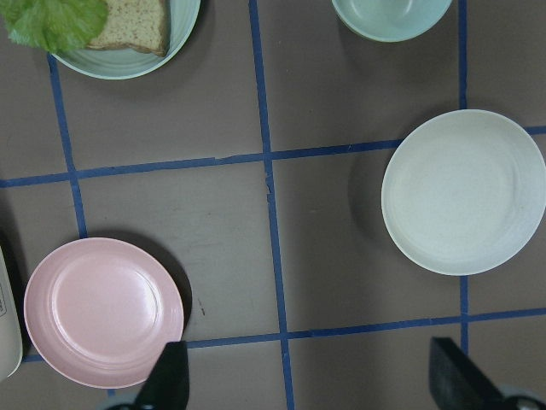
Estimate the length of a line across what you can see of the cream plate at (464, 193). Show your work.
True size: about 20.3 cm
Edge pixels: (463, 109), (463, 275)
Apparent size = 275 - 109 = 166 px
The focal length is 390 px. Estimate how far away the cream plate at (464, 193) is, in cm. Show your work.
Distance from the camera = focal length * true size / apparent size = 390 * 20.3 / 166 = 47.7 cm
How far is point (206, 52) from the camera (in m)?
0.469
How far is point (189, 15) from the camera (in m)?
0.448
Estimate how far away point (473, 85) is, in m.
0.476
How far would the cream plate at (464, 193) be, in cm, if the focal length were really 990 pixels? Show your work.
Distance from the camera = focal length * true size / apparent size = 990 * 20.3 / 166 = 121.1 cm
